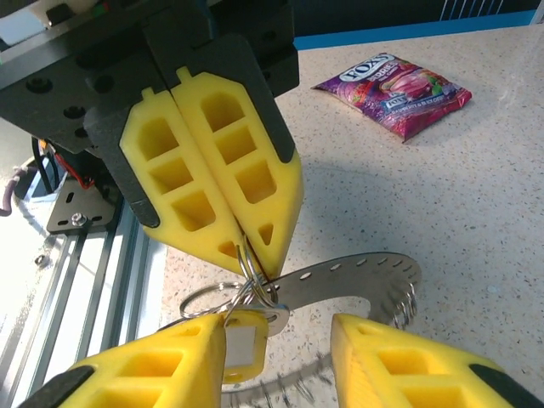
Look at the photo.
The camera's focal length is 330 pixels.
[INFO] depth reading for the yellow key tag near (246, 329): 101 mm
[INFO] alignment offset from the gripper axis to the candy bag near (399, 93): Right by 155 mm; up by 17 mm
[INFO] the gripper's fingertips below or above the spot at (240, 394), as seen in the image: Above
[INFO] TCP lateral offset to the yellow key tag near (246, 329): Left by 9 mm
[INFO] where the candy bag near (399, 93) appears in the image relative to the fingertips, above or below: Above
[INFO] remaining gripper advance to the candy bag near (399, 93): 365 mm
